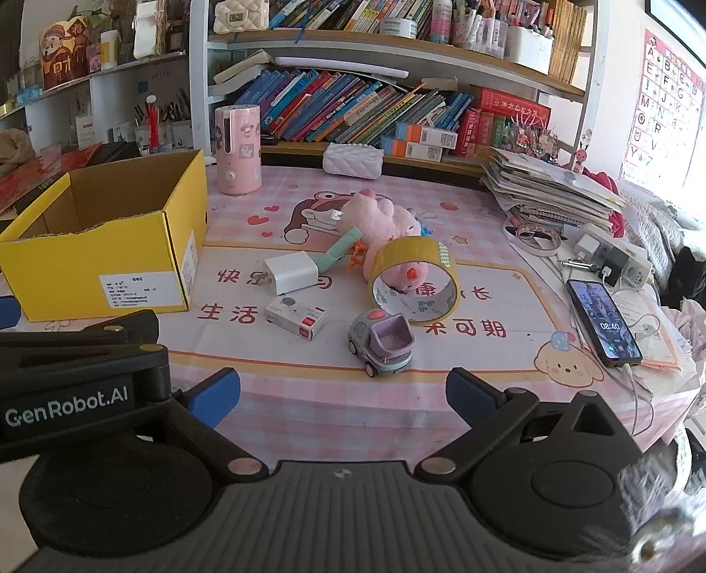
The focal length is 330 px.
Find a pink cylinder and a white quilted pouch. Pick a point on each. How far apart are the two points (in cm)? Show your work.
Pink cylinder: at (236, 122), depth: about 48.4 cm
White quilted pouch: at (354, 160), depth: about 63.6 cm
Offset across the image: about 20.4 cm
Depth offset = 63.6 - 48.4 = 15.2 cm
Distance = sqrt(offset across the image^2 + depth offset^2) = sqrt(20.4^2 + 15.2^2) = 25.4 cm
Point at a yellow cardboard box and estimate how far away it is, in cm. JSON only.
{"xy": [111, 241], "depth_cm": 25.1}
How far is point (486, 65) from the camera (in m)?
0.597
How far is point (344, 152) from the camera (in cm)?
64.3
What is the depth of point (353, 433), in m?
0.275
